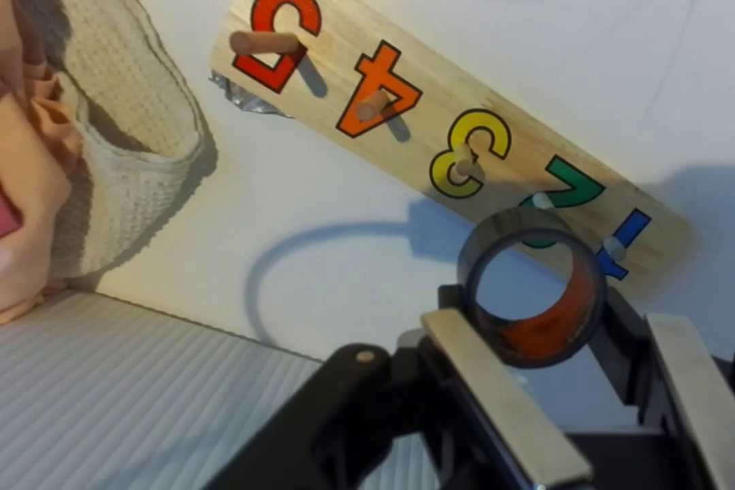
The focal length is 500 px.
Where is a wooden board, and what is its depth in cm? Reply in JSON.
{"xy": [358, 56], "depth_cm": 19.7}
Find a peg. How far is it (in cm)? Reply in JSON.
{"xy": [373, 104], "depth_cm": 19.7}
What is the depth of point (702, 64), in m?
0.207
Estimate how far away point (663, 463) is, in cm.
8.6
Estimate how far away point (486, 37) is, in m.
0.205
